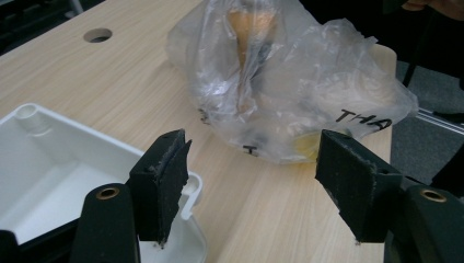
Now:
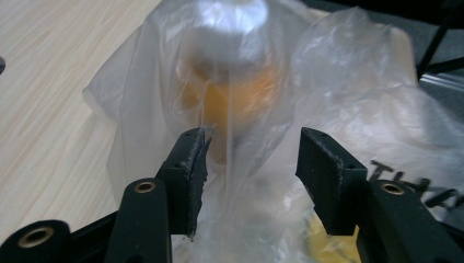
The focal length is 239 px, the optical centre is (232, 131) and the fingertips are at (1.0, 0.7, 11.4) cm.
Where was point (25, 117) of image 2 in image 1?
[122, 59]
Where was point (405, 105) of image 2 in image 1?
[371, 79]
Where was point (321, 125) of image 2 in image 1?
[311, 86]
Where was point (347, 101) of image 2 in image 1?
[331, 74]
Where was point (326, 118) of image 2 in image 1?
[315, 83]
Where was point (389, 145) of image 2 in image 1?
[356, 101]
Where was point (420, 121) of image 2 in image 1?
[382, 92]
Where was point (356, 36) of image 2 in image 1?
[342, 35]
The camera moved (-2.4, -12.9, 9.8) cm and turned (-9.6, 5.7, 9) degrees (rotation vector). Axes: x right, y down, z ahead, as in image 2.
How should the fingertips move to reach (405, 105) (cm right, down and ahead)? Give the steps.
Same point in image 1: (371, 79)
Lens distortion: small
With the camera's turn undone = (371, 79) rotated by (9.6, -5.7, -9) degrees = (335, 19)
Shift in y = 19 − 105 = -86 px
Pixels from centre = 19 − 131 = -112 px
Depth = (focal length × move down − pixels from centre × move ahead) / shift = (239 × (-12.9) − (-112) × 9.8) / (-86) = (-3083.1 − (-1097.6)) / (-86) = -1985.5 / (-86) = 23.1 cm
Right of the camera ≈ 17.0 cm
Down from the camera ≈ -2.5 cm
Offset = (right, down, depth) − fingertips = (17.0, -2.5, 23.1) − (1.0, 0.7, 11.4) = (16.0, -3.2, 11.7) cm
Between the fingers? no
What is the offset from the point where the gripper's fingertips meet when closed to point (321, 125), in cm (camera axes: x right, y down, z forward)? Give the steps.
Same point in image 1: (311, 86)
Lens distortion: small
With the camera's turn undone = (311, 86) rotated by (9.6, -5.7, -9) degrees = (277, 34)
Shift in y = 34 − 125 = -91 px
Pixels from centre = 34 − 131 = -97 px
Depth = (focal length × move down − pixels from centre × move ahead) / shift = (239 × (-12.9) − (-97) × 9.8) / (-91) = (-3083.1 − (-950.6)) / (-91) = -2132.5 / (-91) = 23.4 cm
Right of the camera = (x − centre x) × depth / focal length = (321 − 232) × 23.4 / 239 = 8.7 cm
Down from the camera = (y − centre y) × depth / focal length = (125 − 131) × 23.4 / 239 = -0.6 cm
Offset = (right, down, depth) − fingertips = (8.7, -0.6, 23.4) − (1.0, 0.7, 11.4) = (7.7, -1.3, 12.0) cm
Between the fingers? no
